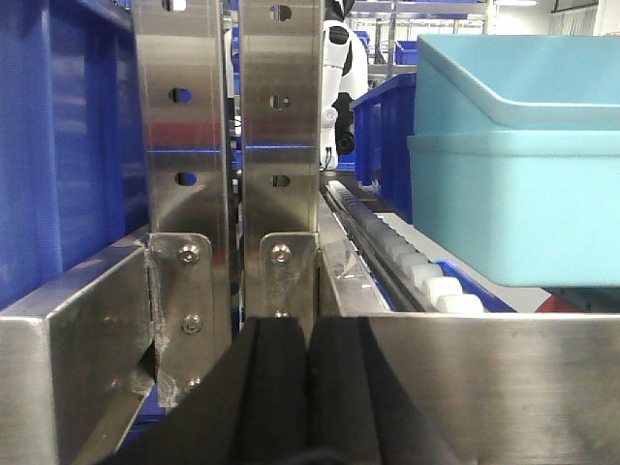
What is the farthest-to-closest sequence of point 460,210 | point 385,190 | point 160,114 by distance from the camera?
point 385,190, point 460,210, point 160,114

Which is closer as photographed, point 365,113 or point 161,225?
point 161,225

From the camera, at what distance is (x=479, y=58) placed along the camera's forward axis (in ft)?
1.70

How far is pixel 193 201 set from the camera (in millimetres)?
275

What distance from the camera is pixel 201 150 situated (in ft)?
0.91

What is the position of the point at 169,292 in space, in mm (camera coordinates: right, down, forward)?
(-82, 51, 306)

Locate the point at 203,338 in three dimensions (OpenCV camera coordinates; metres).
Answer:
(-0.063, 0.084, 0.320)

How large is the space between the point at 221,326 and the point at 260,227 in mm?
72

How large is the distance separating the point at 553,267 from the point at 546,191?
2.07 inches

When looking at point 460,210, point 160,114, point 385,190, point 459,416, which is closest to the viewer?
point 459,416

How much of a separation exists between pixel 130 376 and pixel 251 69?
0.645 feet

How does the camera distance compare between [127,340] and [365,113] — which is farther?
[365,113]

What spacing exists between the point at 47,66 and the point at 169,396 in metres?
0.23

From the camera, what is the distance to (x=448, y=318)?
19.8cm

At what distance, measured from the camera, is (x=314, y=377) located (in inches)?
3.65

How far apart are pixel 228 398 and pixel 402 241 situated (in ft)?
1.23

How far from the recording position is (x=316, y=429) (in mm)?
79

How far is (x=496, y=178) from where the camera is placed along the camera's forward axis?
308 millimetres

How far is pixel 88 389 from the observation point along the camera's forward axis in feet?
0.75

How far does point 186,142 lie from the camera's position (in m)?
0.27

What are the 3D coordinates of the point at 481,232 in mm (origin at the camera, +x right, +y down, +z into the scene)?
(127, 16, 337)

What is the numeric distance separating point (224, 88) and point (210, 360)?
0.595 feet

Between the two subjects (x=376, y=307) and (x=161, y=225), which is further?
(x=161, y=225)
